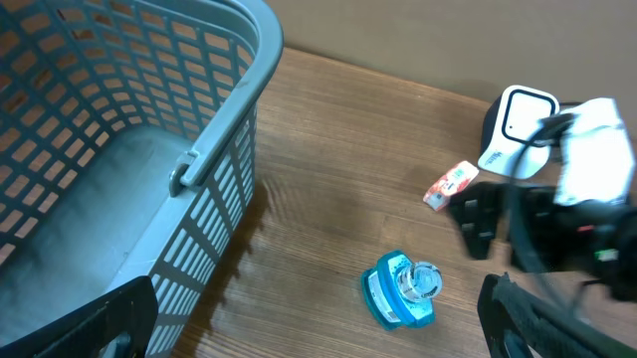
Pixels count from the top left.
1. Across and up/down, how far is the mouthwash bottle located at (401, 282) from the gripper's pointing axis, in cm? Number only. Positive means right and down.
(7.7, 14.5)
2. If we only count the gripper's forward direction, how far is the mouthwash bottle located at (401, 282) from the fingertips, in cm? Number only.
15.5
